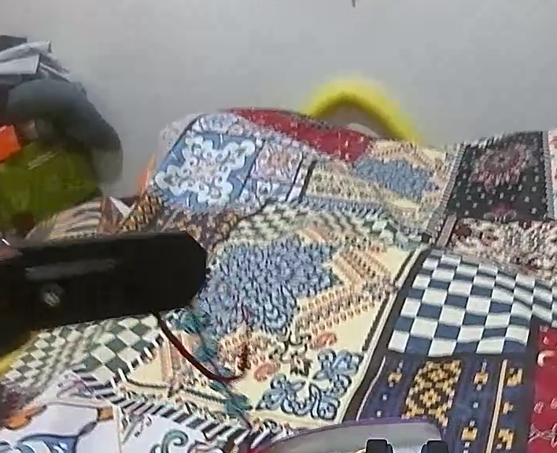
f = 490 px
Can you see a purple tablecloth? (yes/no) No
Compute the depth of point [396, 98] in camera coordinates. 138.2 cm.
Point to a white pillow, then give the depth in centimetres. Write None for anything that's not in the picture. None
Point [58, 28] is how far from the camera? It's about 166.1 cm away.
